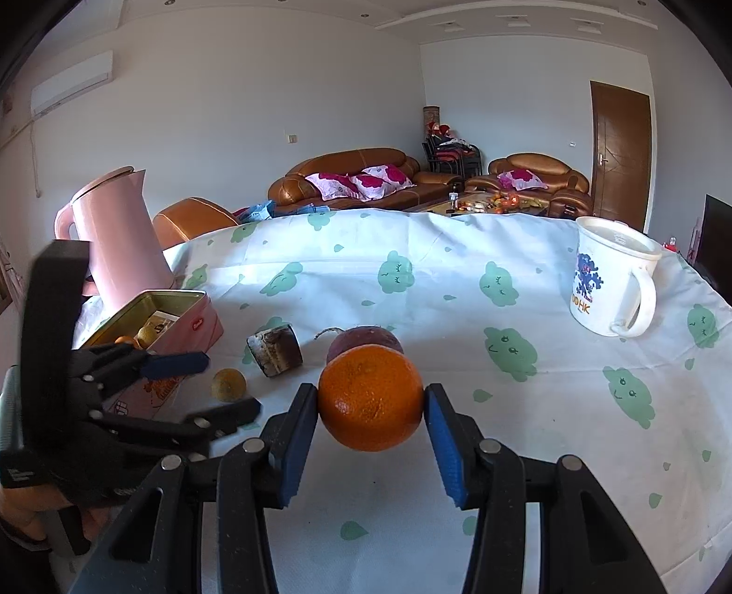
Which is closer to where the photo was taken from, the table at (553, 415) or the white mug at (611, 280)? The table
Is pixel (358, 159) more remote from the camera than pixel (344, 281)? Yes
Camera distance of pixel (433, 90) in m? 3.59 m
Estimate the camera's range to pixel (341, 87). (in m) 2.74 m
